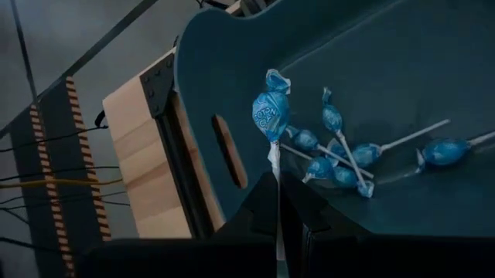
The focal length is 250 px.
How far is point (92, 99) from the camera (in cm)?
176.6
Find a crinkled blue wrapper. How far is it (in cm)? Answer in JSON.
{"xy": [444, 150], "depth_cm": 19.0}
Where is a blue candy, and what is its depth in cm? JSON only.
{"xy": [271, 104], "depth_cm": 11.6}
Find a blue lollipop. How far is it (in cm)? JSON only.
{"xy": [332, 116], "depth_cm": 22.5}
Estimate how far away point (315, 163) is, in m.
0.220
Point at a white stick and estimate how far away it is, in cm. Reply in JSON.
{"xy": [434, 127], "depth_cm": 20.4}
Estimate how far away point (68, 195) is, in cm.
190.2
